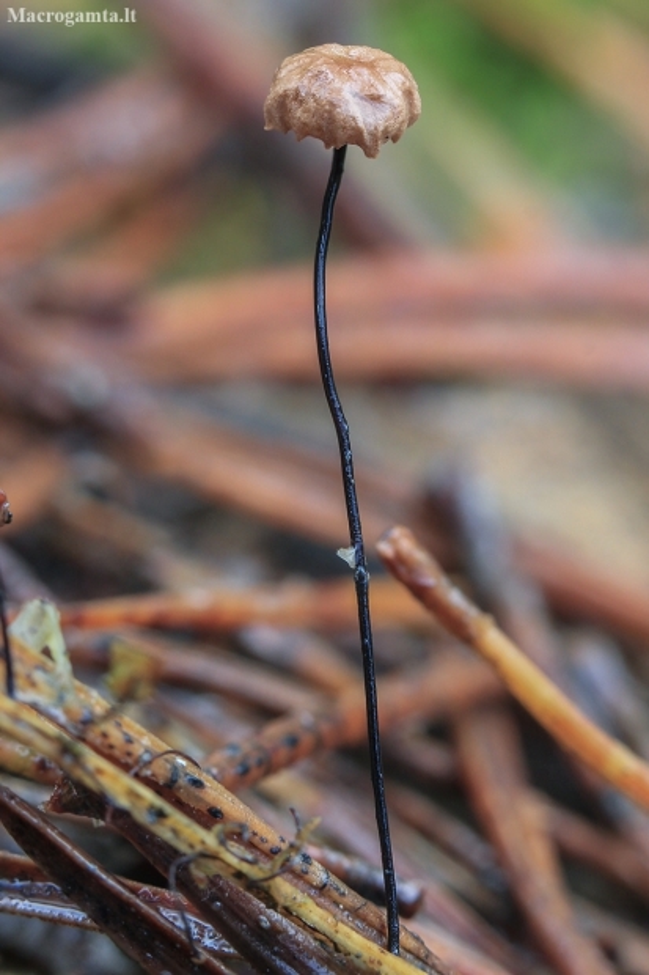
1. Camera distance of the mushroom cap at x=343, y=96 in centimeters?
5.2 cm
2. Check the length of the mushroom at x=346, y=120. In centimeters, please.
3.4 cm
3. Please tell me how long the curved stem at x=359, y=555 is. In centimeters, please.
3.1 cm
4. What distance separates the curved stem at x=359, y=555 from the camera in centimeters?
5.5 cm
